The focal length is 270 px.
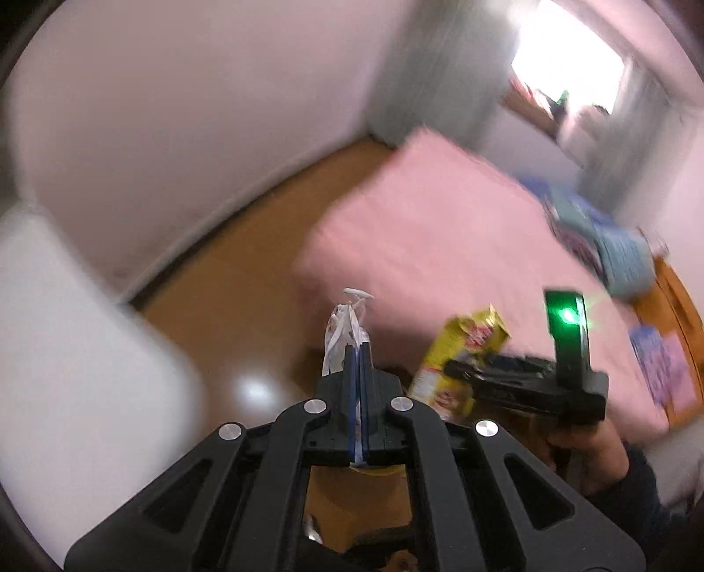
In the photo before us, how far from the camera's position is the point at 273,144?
1.17m

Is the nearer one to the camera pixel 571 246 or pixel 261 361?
pixel 261 361

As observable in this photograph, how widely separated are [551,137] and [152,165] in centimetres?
284.3

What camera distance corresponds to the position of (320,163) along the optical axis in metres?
1.73

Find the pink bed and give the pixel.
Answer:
(440,229)

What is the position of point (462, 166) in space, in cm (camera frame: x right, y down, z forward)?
(67.1, -75.6, 146.1)

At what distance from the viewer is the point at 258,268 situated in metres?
1.02

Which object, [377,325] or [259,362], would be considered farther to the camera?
[259,362]

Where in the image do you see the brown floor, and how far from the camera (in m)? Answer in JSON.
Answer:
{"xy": [229, 317], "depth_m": 0.856}

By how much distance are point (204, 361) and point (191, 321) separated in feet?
0.53

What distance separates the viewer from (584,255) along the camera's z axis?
138.3 centimetres

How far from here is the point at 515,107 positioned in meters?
1.68

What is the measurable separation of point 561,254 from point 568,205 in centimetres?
69.2

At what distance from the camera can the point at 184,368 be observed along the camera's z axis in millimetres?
701

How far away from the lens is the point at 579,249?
1.39 meters

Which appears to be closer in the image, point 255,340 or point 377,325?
point 377,325

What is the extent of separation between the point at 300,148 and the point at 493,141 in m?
1.76

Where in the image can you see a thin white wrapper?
(341, 335)

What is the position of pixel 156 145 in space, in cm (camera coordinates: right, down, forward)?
(-60.7, -44.8, 59.1)

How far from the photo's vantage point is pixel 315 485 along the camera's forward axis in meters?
0.57
